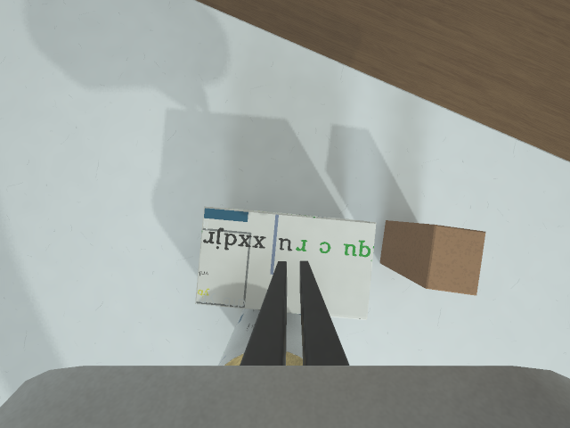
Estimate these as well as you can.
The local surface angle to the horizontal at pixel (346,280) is 0°.
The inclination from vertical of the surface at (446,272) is 90°.
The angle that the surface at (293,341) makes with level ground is 90°.
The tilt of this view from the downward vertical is 1°.
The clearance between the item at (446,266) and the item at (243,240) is 1.3 in.
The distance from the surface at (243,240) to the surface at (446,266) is 4.8 in.
